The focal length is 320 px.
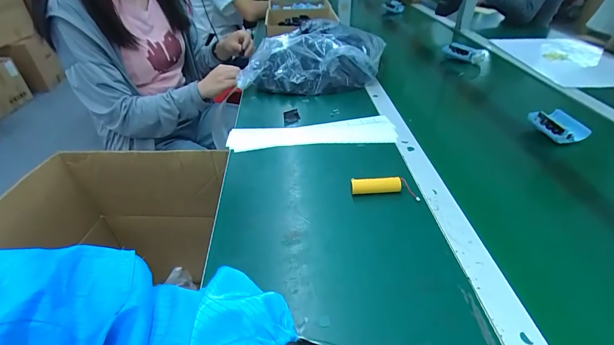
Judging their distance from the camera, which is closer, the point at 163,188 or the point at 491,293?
the point at 491,293

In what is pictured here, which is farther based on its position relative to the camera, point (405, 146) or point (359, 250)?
point (405, 146)

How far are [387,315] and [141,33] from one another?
0.818 meters

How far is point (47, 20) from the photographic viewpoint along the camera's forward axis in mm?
664

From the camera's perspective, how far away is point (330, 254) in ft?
1.270

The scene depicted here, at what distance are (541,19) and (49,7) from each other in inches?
62.58

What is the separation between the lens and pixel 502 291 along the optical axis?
1.153 feet

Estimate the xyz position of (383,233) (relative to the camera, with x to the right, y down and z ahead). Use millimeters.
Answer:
(96, 77, 405)

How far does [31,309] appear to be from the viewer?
0.702 feet

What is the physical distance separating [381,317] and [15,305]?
29.2 cm

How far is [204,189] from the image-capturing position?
32.71 inches

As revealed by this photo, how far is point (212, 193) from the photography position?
0.838 meters

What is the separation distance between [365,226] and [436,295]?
116mm

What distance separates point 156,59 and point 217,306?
0.760 metres

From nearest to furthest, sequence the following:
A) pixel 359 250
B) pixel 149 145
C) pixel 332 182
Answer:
pixel 359 250 → pixel 332 182 → pixel 149 145

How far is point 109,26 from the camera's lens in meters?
0.691

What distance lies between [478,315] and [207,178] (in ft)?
2.137

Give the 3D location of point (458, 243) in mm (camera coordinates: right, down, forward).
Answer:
(188, 87, 400)

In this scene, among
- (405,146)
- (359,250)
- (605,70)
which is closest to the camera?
(359,250)

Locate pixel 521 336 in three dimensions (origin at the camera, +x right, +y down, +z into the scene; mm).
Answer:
(206, 158, 310)

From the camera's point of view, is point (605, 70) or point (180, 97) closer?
point (180, 97)

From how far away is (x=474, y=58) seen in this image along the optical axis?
3.029ft

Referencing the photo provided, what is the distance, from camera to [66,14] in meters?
0.666
